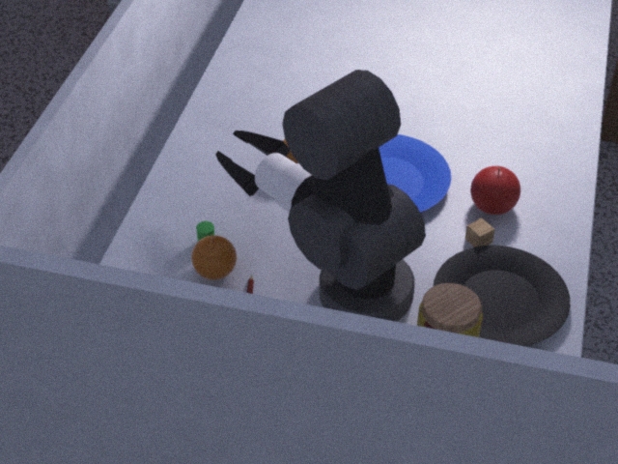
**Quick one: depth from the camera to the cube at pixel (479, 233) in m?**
1.63

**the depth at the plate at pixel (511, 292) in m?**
1.58

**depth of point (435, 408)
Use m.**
0.95

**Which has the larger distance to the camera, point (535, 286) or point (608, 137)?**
point (608, 137)

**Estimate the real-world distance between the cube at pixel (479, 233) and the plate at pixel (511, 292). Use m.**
0.11

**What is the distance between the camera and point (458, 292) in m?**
1.42

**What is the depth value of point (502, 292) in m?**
1.58

